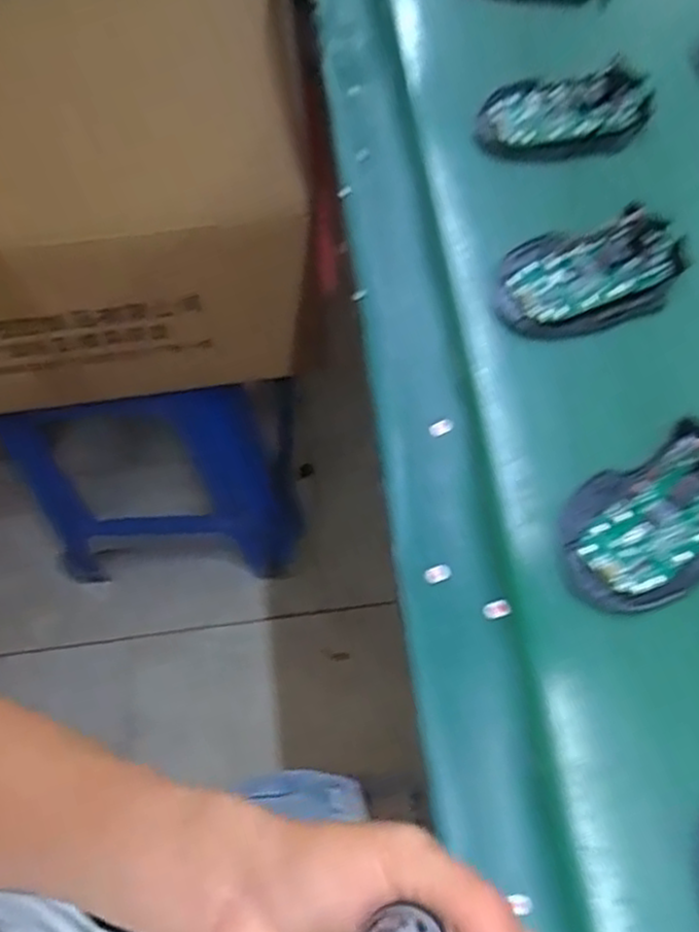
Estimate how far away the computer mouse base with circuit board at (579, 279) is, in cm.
46.2
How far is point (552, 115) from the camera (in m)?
0.516
